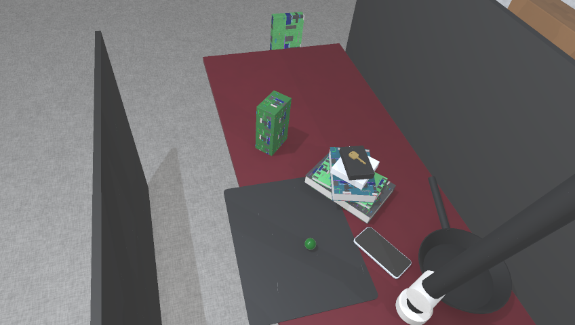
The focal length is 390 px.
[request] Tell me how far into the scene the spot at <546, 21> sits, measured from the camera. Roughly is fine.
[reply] Approx. 2112 mm
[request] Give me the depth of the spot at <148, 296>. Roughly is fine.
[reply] Approx. 1408 mm
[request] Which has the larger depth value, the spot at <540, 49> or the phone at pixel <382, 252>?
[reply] The phone at pixel <382, 252>
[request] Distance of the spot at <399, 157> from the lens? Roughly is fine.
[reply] Approx. 1318 mm
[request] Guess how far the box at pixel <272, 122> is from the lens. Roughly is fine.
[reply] Approx. 1164 mm
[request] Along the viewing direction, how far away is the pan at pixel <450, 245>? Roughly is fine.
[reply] Approx. 1099 mm
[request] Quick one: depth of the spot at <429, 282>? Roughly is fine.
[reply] Approx. 839 mm
